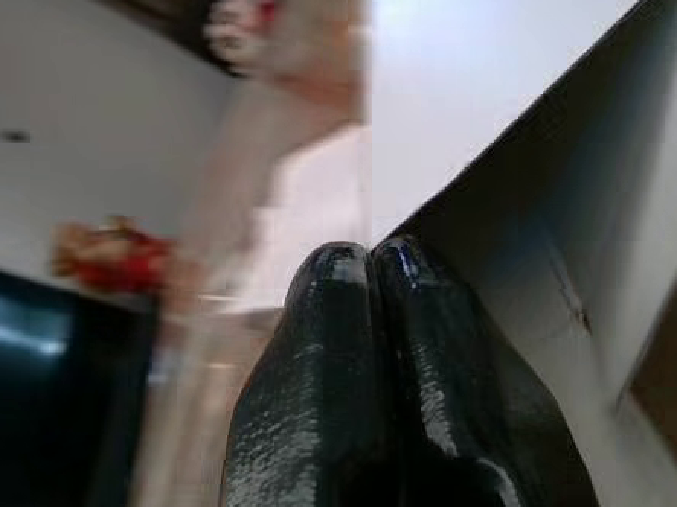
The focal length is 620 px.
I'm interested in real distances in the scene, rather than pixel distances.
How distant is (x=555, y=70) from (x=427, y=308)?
4.2 centimetres

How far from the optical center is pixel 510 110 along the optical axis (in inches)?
3.63

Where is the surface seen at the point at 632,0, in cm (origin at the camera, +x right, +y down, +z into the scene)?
(3.9, -3.3, 7.9)

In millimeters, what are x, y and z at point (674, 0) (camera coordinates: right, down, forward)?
(45, -34, 81)

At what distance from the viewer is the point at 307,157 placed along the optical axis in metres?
0.34

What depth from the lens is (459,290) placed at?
0.243 feet

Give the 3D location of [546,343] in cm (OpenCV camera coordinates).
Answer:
(3.7, 1.6, 11.2)

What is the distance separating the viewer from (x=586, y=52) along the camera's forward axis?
0.270 feet

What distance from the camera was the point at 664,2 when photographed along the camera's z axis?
8.2 centimetres

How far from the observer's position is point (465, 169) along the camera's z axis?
93 millimetres

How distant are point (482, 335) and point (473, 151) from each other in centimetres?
3.6

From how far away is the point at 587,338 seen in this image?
10.4 cm

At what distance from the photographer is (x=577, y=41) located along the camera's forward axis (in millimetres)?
86

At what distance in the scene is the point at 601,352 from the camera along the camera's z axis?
10.1cm
